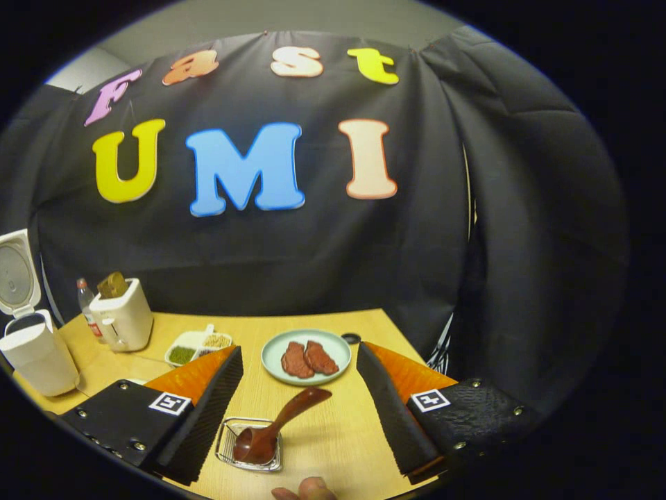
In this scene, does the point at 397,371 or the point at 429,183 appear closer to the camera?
the point at 397,371

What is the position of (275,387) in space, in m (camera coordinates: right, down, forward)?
(-0.104, 0.313, 0.353)

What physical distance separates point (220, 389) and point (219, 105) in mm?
785

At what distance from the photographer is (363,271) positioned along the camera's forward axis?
0.69 m

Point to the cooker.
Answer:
(37,357)

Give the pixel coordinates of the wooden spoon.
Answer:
[277, 425]

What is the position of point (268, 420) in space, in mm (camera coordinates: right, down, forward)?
(-96, 335, 263)

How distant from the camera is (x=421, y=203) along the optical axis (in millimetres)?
679

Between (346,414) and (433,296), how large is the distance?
60.2 cm

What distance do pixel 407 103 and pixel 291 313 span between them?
0.94 m

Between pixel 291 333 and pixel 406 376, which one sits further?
pixel 291 333

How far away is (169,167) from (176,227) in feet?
0.72

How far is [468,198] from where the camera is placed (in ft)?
2.27

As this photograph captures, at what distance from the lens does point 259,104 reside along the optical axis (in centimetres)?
52.3

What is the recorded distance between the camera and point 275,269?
633mm

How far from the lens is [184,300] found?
58.4 cm

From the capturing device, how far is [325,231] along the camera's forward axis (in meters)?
0.65

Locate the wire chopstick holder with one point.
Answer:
[225, 454]

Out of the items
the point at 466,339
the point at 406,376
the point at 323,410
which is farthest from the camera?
the point at 466,339

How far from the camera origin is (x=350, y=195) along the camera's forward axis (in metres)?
0.64
